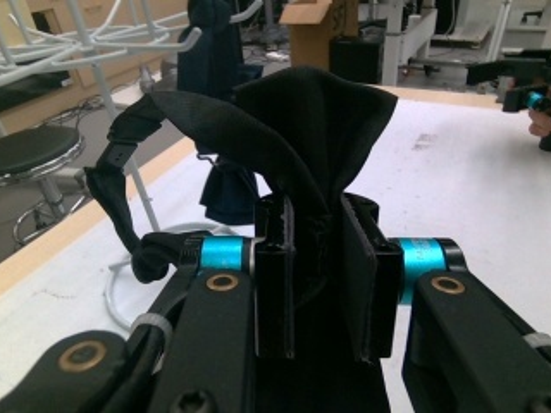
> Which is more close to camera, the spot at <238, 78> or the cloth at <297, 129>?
The cloth at <297, 129>.
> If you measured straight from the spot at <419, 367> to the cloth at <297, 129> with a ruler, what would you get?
0.061 m.
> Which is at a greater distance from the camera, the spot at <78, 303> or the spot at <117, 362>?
The spot at <78, 303>.
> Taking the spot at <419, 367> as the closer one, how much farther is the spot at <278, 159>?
0.023 m.
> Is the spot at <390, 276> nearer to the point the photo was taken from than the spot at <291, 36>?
Yep.
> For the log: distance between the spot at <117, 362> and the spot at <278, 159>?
0.058 m.
